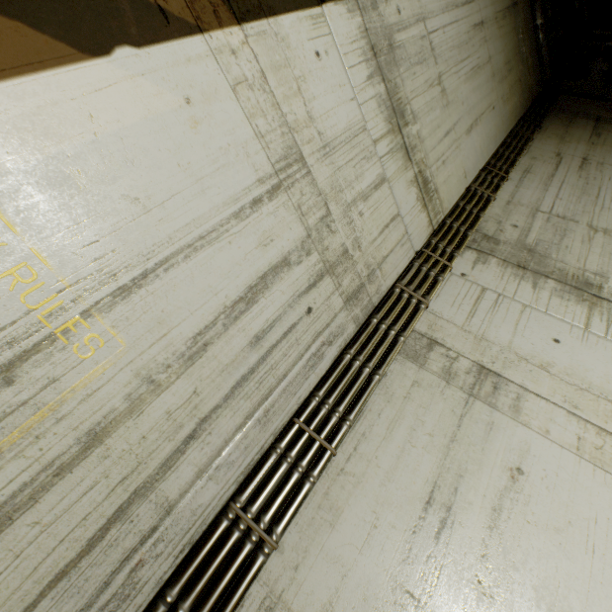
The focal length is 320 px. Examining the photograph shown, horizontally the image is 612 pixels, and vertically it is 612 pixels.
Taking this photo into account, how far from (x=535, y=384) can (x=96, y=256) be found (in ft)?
9.16

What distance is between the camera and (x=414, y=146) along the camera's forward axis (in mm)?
3045

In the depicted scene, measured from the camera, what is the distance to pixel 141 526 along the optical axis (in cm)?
149

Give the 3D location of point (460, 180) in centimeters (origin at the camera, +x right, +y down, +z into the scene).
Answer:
(182, -149, 372)

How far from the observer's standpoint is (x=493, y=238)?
3278 mm

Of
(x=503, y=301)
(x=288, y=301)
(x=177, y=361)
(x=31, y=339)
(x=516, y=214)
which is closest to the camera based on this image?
(x=31, y=339)

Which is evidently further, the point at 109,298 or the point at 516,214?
the point at 516,214

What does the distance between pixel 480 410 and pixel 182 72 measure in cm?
266

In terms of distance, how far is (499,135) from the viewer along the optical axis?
459cm

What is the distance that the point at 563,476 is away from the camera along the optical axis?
188cm

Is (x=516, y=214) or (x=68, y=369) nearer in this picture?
(x=68, y=369)

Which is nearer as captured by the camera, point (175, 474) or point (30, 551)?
point (30, 551)

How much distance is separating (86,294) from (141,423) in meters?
0.64

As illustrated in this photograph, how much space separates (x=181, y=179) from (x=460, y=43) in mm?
4050

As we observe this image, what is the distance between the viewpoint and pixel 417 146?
3.08m

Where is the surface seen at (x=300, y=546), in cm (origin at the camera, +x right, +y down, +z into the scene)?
(-3, 126, 168)

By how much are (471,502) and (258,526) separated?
3.91ft

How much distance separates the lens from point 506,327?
8.41ft

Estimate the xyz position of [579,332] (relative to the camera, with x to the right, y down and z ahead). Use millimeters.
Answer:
(2196, 213, 2528)

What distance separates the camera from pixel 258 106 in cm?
188

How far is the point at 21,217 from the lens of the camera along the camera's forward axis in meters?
1.20

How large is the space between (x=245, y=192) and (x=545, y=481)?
8.00ft

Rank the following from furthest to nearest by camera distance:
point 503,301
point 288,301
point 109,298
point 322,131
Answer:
point 503,301 > point 322,131 > point 288,301 > point 109,298
